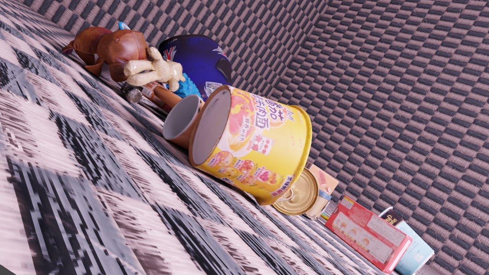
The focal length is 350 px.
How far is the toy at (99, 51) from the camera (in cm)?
76.3
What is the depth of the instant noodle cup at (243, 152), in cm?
44.9
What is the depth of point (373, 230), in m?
0.644
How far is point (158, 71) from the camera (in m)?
0.683
